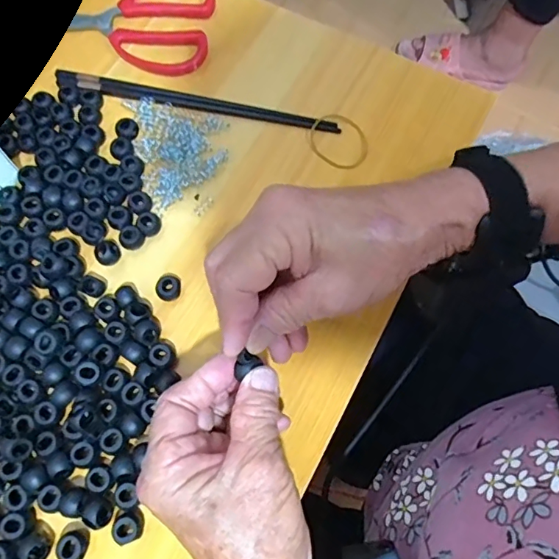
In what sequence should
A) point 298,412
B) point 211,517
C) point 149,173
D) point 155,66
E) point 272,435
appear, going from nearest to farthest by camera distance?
point 211,517 → point 272,435 → point 298,412 → point 149,173 → point 155,66

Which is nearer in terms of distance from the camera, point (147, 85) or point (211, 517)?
point (211, 517)

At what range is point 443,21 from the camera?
110.6 centimetres

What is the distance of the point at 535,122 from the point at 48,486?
44.29 inches

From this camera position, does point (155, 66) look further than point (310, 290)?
Yes

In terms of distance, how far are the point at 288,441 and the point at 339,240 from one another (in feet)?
0.472

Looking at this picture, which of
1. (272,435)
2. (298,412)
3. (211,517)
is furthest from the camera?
(298,412)

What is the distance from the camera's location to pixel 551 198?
25.4 cm

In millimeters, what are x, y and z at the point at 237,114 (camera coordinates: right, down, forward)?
(-34, -135, 403)

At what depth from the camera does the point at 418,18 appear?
112.6 centimetres

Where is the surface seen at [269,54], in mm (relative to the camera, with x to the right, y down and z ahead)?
(-9, -196, 430)

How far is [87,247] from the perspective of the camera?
35.8 cm

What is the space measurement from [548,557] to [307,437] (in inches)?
5.63

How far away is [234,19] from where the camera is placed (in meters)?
0.442

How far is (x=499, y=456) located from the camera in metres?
0.276

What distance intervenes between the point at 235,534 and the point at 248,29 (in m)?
0.398

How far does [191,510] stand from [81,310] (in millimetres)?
163

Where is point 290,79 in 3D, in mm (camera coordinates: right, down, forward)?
(10, -170, 420)

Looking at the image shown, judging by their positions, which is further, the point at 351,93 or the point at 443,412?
the point at 443,412

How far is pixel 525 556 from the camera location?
0.218 metres

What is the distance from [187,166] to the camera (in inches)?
14.93

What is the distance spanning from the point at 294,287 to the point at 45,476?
189mm

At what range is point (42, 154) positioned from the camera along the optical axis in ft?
1.252
